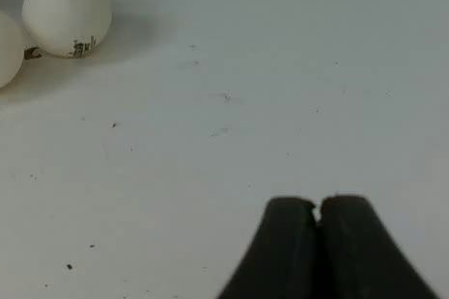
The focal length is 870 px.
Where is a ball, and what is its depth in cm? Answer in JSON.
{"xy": [66, 7], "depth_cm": 39.8}
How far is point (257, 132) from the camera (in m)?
0.371
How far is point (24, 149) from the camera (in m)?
0.367
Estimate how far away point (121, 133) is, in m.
0.373
